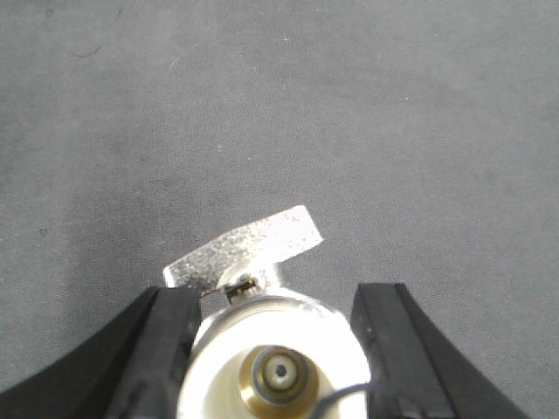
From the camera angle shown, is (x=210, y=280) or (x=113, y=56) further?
(x=113, y=56)

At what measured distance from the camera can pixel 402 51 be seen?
549 millimetres

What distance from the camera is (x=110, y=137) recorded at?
50.2cm

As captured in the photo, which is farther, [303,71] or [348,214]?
[303,71]

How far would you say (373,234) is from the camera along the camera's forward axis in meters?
0.451

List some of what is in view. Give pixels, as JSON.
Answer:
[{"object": "shiny silver valve", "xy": [275, 348]}]

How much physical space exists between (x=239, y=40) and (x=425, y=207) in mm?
310

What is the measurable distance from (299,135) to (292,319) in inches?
15.99

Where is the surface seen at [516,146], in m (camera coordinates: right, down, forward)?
(0.280, -0.050, 0.491)

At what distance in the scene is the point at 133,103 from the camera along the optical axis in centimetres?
52.0

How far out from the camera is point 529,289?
42.5cm

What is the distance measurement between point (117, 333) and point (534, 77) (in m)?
0.590

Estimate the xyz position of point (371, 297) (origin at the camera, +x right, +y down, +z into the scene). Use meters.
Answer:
(0.025, 0.026, 0.103)

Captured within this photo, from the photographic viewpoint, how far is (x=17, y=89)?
0.534 m

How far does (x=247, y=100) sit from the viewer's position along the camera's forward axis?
0.520 metres

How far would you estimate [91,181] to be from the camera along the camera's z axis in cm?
48.0

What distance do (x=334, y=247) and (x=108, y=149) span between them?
27.6cm

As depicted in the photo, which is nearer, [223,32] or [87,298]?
[87,298]
